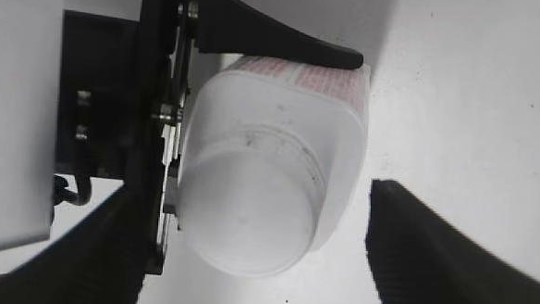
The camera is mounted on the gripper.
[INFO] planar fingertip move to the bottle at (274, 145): 4 mm right and 19 mm up
